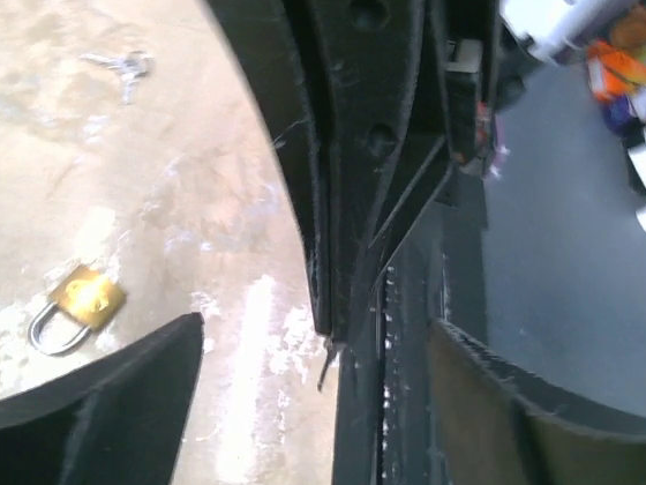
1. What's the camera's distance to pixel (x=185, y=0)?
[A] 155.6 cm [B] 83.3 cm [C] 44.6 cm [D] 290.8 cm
C
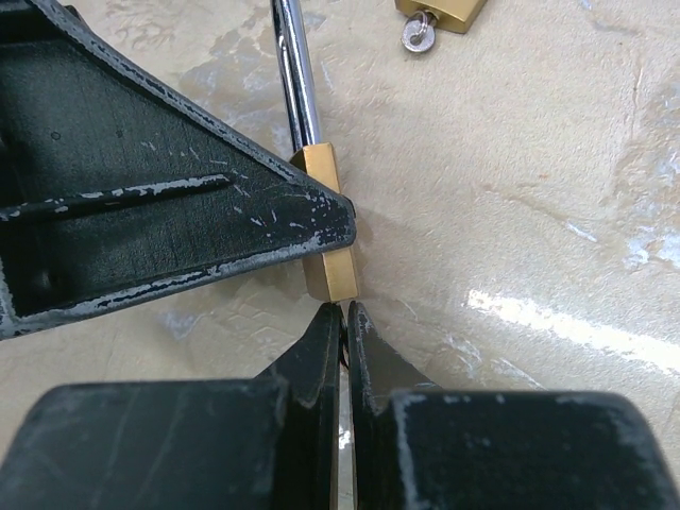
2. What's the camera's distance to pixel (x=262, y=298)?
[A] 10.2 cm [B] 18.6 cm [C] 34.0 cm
B
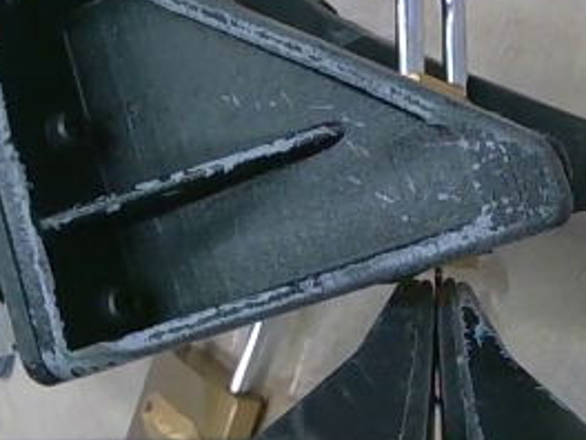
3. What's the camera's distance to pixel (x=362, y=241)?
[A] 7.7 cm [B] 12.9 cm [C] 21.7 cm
B
